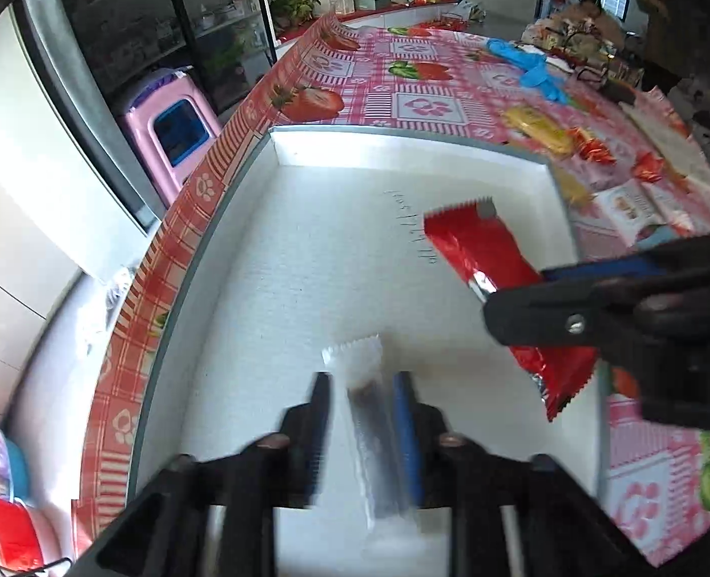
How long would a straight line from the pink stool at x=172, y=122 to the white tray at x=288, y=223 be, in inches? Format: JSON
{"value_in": 37.9}
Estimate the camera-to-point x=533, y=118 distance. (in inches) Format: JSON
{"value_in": 9.2}
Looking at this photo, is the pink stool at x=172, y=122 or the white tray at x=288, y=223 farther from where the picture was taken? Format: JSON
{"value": "pink stool"}
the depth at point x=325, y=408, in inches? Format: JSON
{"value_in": 3.8}
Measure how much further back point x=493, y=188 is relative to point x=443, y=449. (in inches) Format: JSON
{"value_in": 4.6}
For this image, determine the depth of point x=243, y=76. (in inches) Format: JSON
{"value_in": 47.1}
